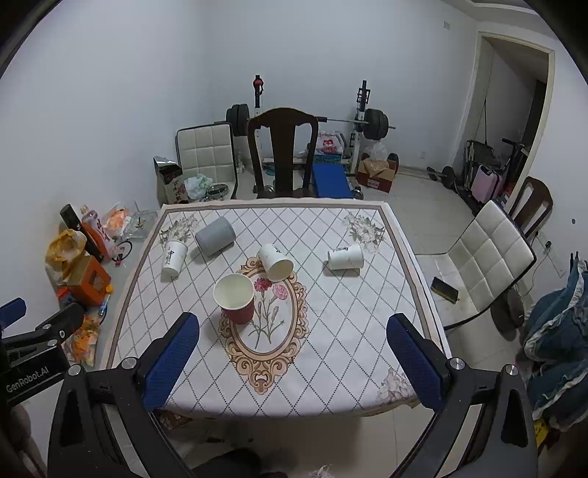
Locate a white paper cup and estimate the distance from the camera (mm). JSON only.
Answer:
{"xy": [276, 262], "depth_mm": 561}

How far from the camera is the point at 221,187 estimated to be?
1.44 m

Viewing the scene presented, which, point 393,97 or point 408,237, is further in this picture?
point 393,97

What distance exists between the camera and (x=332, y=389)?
0.41 meters

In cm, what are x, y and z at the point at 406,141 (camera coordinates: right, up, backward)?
(140.4, 133.0, -230.1)

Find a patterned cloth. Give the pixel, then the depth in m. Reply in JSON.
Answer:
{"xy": [330, 331], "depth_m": 0.511}

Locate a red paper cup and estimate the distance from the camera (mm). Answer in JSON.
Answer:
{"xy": [235, 298], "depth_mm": 475}

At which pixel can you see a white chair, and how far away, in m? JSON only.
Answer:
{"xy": [485, 257], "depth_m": 0.799}

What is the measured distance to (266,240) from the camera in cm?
70.9

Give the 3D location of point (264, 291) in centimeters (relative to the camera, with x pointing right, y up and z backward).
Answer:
(-7.3, -11.0, -58.4)

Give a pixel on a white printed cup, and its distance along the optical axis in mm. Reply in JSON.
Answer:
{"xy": [174, 258], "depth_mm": 587}

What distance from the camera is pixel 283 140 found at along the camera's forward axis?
1.24 metres

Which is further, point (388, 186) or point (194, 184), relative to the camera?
point (388, 186)

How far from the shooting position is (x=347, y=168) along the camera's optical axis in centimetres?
233.4

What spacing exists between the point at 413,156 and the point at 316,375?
2922 mm

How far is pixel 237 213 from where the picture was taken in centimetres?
79.7

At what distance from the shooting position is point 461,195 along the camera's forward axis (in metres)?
2.28

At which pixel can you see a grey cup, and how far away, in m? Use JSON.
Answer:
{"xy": [215, 235], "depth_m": 0.625}

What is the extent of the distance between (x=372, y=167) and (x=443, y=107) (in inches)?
55.53

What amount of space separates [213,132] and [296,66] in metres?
1.21

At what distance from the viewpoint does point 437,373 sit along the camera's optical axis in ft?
0.22

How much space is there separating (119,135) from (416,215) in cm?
238.8

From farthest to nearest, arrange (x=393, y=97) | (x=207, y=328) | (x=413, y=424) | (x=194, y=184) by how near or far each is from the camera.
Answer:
(x=393, y=97) > (x=194, y=184) > (x=413, y=424) > (x=207, y=328)
